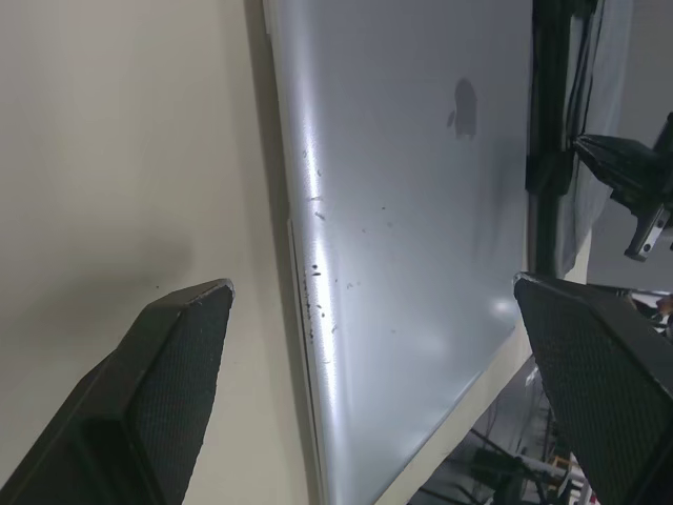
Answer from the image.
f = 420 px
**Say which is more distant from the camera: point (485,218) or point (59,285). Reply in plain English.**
The more distant is point (485,218).

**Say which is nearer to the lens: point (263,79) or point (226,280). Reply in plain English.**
Should be point (226,280).

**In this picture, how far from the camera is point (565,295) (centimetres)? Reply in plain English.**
Its depth is about 7.9 cm.

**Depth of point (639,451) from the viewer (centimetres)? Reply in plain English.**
Around 6.0 cm.

